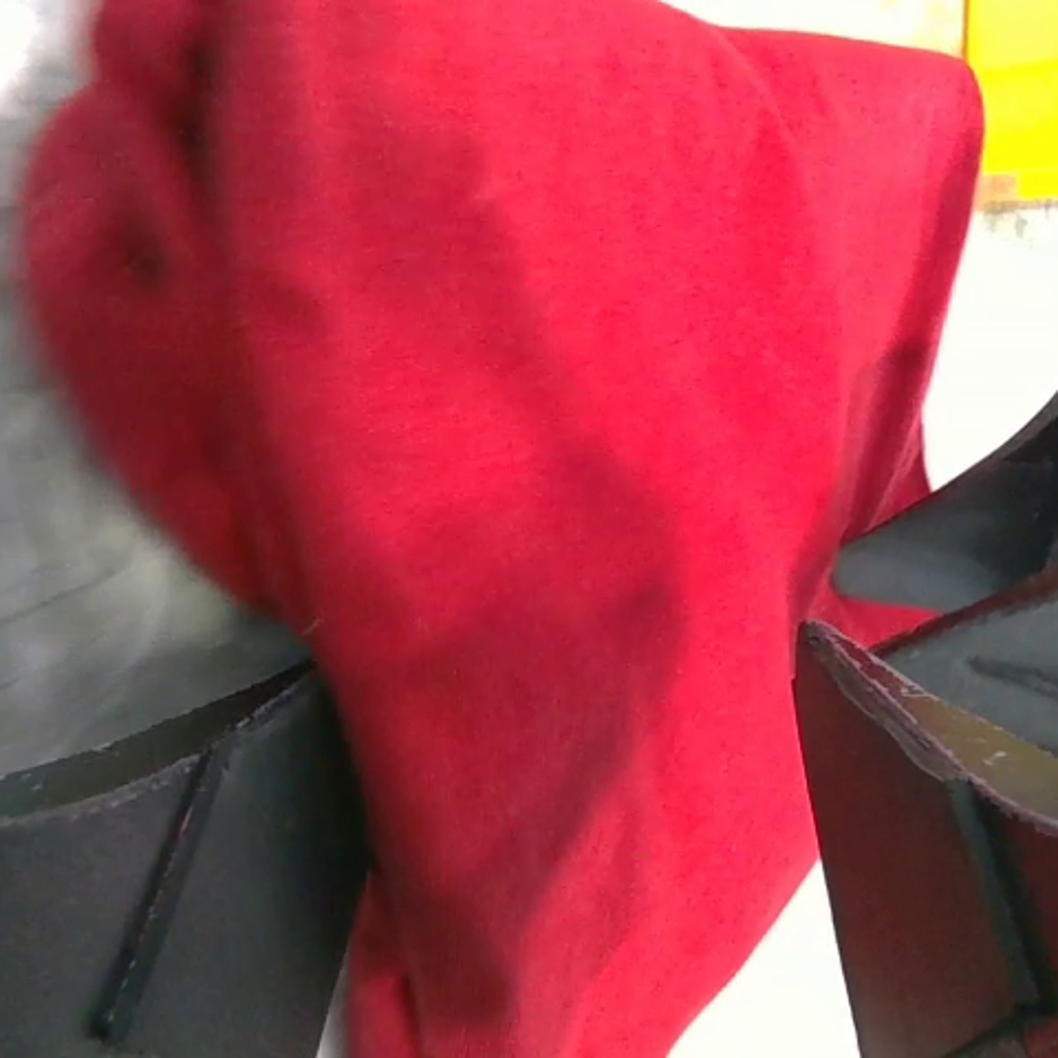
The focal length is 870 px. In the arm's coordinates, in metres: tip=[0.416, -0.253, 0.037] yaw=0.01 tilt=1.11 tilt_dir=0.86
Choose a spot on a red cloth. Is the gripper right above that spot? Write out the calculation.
Red cloth: pixel (501, 329)
Spot straight below the gripper: (570, 632)
Error right in the picture ≈ -0.017 m
Error up in the picture ≈ 0.050 m
Picture right, in the arm's axes = (cos(yaw), sin(yaw)) = (cos(0.01), sin(0.01)) = (1.000, 0.010)
Picture up, in the arm's axes = (-sin(yaw), cos(yaw)) = (-0.010, 1.000)
Move = error right × picture right + error up × picture up = -0.017 × (1.000, 0.010) + 0.050 × (-0.010, 1.000) = (-0.018, 0.050) m
New position = tip + move = (0.416, -0.253) + (-0.018, 0.050) = (0.398, -0.203) m
Distance to move = √((-0.018)² + 0.050²) = 0.053 m
Lined up (within 0.02 m)? 0.053 ≥ 0.02, so no
